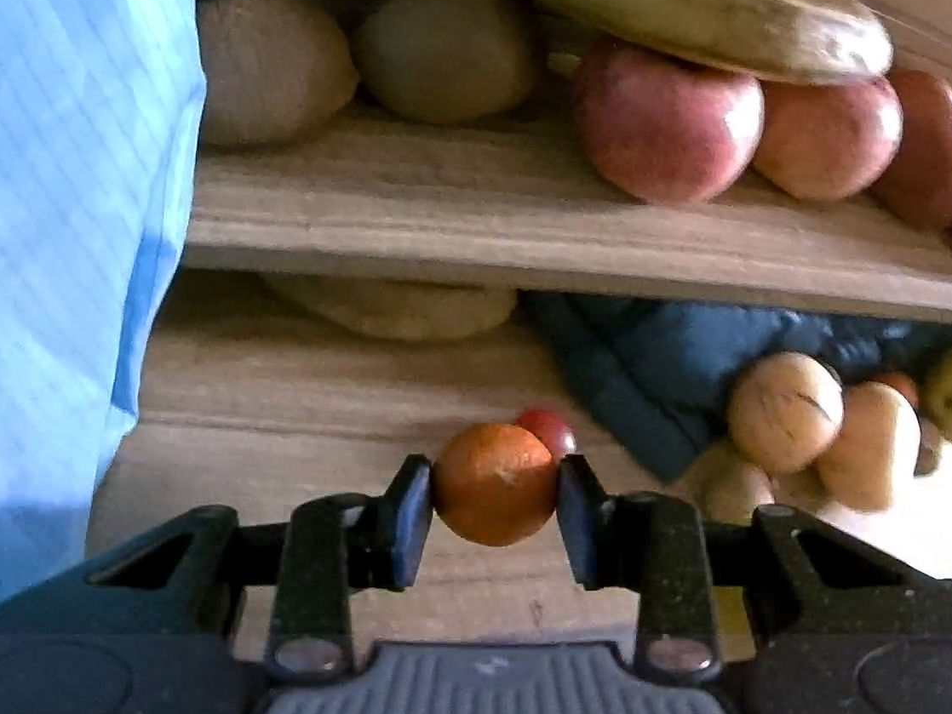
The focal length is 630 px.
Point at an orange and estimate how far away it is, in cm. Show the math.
Position in the image: (497, 482)
Opposite edges: (495, 423), (495, 546)
Apparent size = 546 - 423 = 123 px
Real size: about 2.8 cm
Distance = focal length * real size / apparent size = 630 * 2.8 / 123 = 14.3 cm
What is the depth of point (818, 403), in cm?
21.0
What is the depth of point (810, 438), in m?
0.208
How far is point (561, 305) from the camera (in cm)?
23.5
